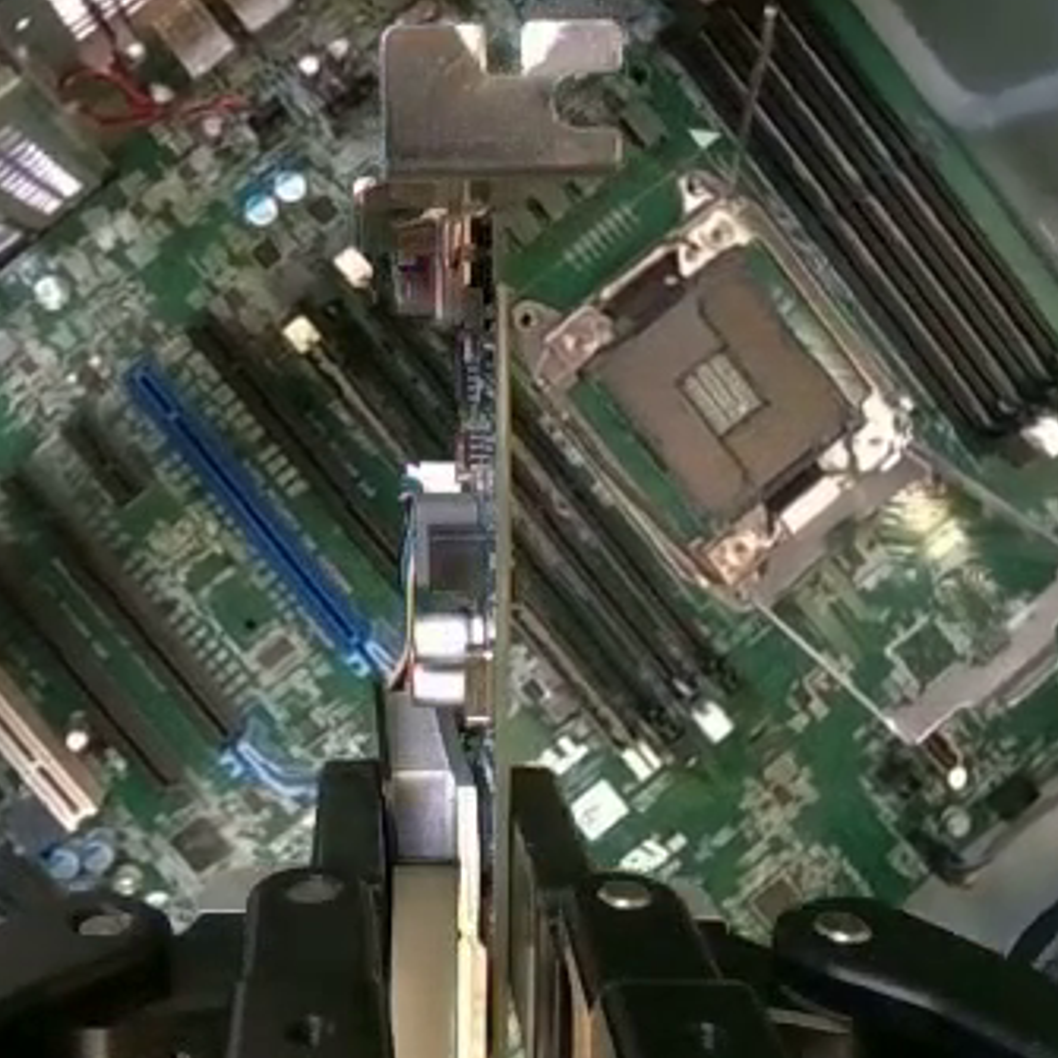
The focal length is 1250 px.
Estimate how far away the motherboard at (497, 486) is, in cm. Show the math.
Actual size ≈ 30.4 cm
Edge pixels: (39, 861), (939, 126)
Size in the image = √((939 − 39)² + (861 − 126)²) = 1162 px
Distance from the camera = focal length × actual size / size in the image = 1250 × 30.4 / 1162 = 32.7 cm
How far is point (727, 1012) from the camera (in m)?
0.086
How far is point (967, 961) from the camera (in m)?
0.095
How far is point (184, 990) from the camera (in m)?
0.101
